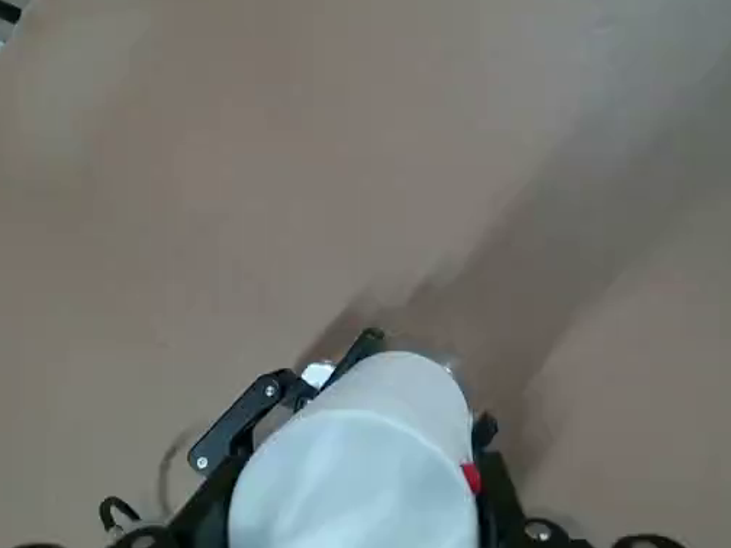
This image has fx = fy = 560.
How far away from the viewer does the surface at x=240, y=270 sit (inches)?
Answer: About 12.8 in
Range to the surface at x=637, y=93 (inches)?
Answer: About 10.4 in
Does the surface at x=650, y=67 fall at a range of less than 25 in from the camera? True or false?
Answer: True
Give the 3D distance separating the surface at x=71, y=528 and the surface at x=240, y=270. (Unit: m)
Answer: About 0.206 m
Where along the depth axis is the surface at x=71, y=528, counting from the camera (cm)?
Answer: About 36.7 cm
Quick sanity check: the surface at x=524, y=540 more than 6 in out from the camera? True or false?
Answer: False
